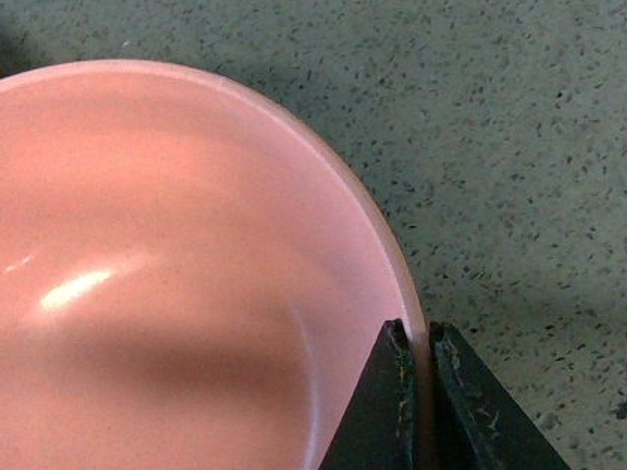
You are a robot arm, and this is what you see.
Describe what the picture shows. A dark gripper holds the rim of a glossy pink bowl over a speckled gray surface.
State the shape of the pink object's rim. Round, a curved arc
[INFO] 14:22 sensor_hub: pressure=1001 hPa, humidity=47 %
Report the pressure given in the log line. The logged pressure is 1001 hPa.
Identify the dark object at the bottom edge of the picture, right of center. It looks like the dark fingers of a gripper, closed on a rim.
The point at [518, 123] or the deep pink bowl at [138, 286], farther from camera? the point at [518, 123]
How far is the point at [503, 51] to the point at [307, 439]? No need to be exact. 14 cm
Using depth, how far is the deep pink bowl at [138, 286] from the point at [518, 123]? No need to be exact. 13 cm
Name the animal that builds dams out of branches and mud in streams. The beaver
